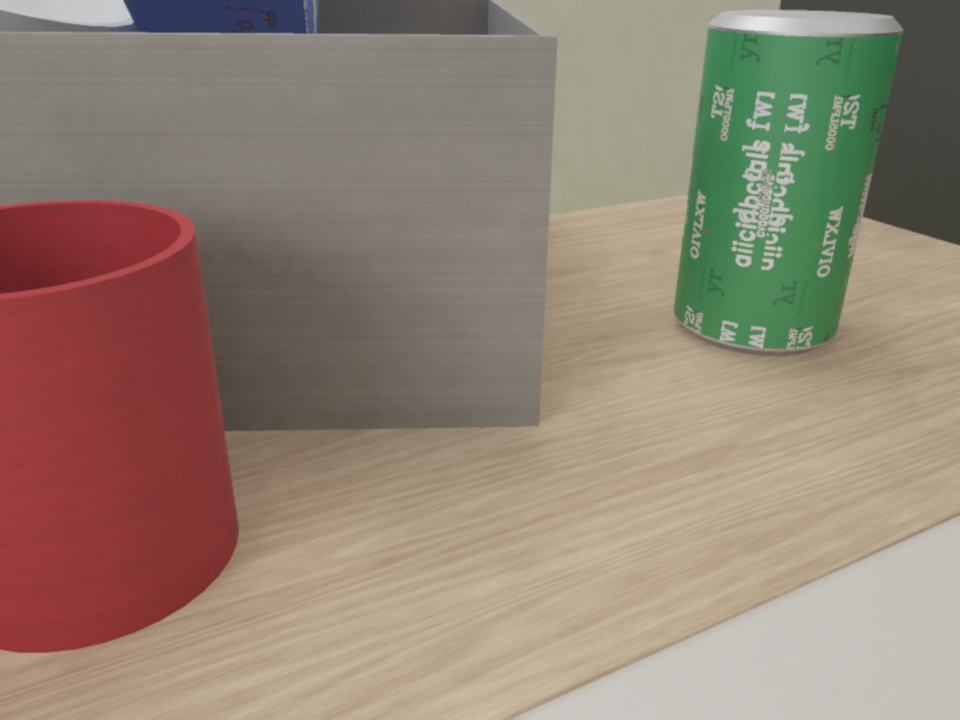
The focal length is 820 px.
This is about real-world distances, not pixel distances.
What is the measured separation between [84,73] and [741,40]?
0.206m

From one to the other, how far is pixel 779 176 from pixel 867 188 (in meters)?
0.040

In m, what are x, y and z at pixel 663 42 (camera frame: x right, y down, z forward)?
(0.624, -1.079, 2.773)

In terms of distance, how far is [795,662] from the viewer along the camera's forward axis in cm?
18.1

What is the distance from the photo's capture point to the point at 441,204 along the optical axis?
235mm

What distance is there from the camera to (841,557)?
0.693 feet

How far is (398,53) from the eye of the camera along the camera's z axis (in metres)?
0.217

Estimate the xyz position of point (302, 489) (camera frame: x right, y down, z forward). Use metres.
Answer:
(-0.051, 0.037, 0.236)

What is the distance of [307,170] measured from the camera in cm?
22.9

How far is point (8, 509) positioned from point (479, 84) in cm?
15.2

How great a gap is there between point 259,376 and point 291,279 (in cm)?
3.5

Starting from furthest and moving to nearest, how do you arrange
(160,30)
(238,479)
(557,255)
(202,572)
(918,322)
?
(557,255), (918,322), (160,30), (238,479), (202,572)

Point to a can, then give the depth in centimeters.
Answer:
(781, 174), 28.6 centimeters

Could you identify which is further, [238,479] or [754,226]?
[754,226]

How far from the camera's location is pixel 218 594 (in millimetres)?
197

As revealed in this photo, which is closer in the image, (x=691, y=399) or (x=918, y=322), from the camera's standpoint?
(x=691, y=399)

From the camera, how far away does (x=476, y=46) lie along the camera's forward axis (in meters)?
0.217

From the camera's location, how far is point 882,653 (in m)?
0.184
